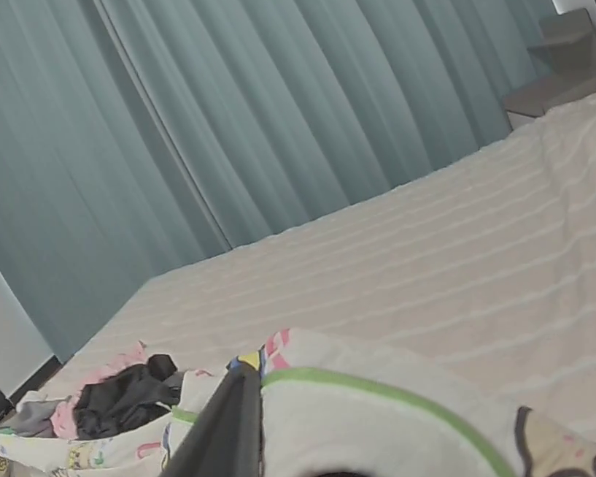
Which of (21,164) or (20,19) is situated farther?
(21,164)

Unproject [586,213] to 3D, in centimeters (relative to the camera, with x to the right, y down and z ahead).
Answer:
(48.2, -2.3, 55.5)

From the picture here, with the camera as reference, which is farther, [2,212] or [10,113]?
[2,212]

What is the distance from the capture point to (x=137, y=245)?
6.012 ft

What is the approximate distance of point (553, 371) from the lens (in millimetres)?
391

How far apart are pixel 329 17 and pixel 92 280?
1.851 metres

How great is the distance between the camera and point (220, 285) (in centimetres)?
116.8

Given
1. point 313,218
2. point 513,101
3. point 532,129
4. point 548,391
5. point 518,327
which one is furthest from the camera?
point 313,218

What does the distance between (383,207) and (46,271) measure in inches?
79.08

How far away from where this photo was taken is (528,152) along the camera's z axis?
877 millimetres

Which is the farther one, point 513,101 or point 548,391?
point 513,101

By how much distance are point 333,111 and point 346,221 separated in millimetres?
525

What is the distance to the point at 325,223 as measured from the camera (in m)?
1.246

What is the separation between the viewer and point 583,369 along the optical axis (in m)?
0.365

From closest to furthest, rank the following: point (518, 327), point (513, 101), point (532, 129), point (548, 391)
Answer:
point (548, 391) → point (518, 327) → point (532, 129) → point (513, 101)

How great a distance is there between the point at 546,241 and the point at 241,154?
1227 millimetres

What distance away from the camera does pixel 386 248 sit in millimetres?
882

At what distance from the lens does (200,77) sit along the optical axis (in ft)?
4.726

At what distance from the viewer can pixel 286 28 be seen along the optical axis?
1.323m

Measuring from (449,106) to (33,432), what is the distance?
1.643 metres

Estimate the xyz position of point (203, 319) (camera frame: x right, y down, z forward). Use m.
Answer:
(-0.247, 0.221, 0.998)

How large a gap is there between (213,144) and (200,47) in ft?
1.366

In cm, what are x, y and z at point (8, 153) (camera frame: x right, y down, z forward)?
(-163.7, -42.3, 173.3)
